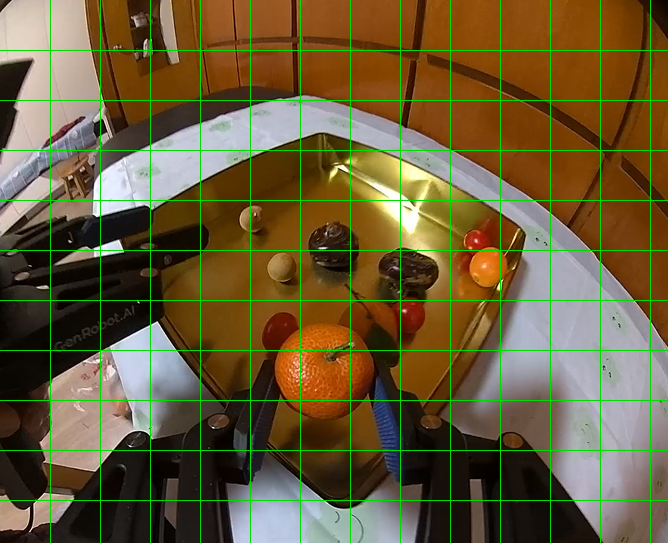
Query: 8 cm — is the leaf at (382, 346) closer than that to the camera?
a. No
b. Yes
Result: a. No
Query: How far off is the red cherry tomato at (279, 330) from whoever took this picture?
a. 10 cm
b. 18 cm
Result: b. 18 cm
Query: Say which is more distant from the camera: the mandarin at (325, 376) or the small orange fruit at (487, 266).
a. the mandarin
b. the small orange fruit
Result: b. the small orange fruit
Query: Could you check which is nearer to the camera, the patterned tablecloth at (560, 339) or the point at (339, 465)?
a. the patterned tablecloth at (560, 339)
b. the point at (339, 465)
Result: b. the point at (339, 465)
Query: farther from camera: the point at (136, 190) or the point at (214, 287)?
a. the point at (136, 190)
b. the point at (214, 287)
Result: a. the point at (136, 190)
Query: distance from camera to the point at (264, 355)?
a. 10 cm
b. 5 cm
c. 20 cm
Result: c. 20 cm
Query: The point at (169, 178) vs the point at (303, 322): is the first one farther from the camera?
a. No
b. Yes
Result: b. Yes
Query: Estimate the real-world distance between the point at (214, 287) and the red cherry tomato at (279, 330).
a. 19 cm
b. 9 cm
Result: b. 9 cm
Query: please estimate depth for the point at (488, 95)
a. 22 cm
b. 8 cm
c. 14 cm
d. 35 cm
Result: d. 35 cm
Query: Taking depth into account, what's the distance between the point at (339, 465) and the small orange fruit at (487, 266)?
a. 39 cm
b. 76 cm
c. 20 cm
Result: c. 20 cm
